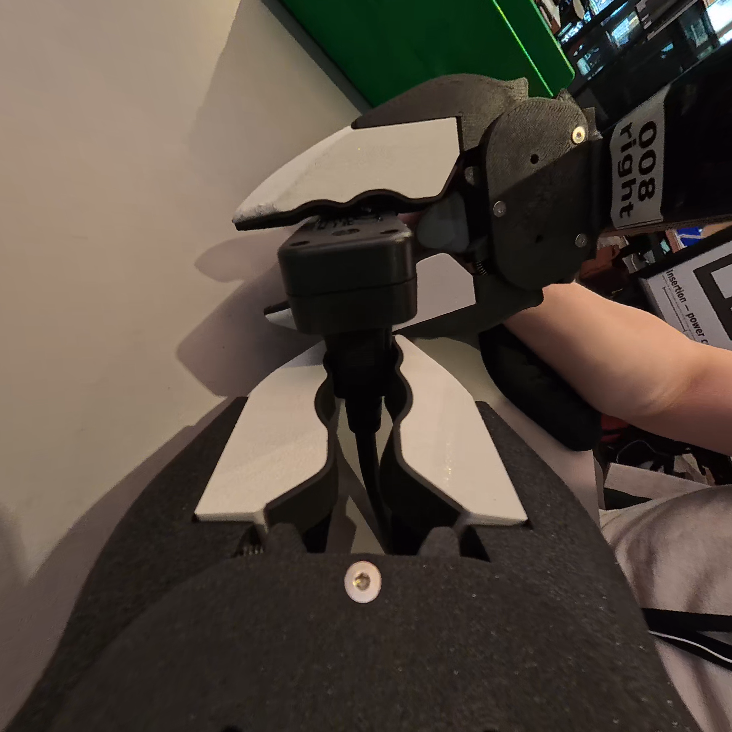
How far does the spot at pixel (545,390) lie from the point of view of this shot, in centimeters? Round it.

27 cm

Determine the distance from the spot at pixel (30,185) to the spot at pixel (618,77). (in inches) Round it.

89 in

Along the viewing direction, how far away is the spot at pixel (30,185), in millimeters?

113 mm

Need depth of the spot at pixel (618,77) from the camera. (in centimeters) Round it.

144 cm

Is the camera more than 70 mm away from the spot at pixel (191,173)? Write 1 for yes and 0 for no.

1

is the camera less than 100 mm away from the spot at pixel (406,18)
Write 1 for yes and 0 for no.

0

